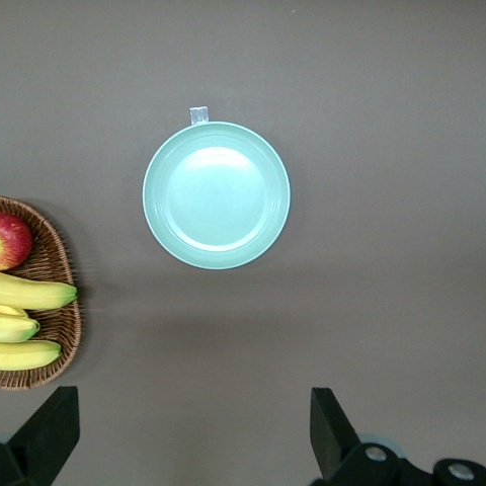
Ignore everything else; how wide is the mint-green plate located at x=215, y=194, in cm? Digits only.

19.7

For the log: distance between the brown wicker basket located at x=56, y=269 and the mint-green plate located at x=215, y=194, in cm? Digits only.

24.5

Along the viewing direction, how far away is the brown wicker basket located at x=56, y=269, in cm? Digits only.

54.5

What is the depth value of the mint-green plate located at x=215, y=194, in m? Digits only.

0.544

